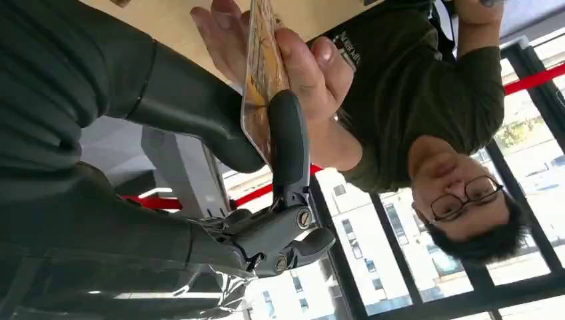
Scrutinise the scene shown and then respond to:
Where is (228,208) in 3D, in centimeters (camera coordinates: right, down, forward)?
(-28.5, 24.0, 150.1)

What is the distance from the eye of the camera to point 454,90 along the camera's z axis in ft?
2.436

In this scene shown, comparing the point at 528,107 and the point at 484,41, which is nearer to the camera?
the point at 484,41

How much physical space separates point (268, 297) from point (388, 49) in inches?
141.40

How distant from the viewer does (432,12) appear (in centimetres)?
87.8

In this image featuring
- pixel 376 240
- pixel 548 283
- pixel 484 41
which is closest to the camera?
pixel 484 41

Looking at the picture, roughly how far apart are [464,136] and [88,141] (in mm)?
2453

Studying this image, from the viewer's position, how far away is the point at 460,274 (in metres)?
3.134

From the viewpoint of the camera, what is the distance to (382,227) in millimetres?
3506

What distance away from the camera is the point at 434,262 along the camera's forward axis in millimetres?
3270

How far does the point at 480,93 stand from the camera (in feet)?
2.348

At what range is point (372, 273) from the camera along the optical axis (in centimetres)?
345.0

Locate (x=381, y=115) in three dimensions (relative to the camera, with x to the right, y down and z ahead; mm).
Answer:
(273, -129, 799)

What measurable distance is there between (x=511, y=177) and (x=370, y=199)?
56.22 inches

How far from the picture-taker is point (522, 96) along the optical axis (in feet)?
9.255

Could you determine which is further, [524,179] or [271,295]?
[271,295]

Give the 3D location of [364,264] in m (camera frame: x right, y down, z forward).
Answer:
(0.989, 1.244, 3.500)

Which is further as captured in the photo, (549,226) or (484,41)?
(549,226)

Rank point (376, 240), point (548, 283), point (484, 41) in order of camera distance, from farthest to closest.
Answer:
1. point (376, 240)
2. point (548, 283)
3. point (484, 41)

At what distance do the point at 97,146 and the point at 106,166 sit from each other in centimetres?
52.0

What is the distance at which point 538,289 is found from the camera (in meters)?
2.667

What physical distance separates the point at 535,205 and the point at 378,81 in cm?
296.5

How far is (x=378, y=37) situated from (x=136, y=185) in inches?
129.55
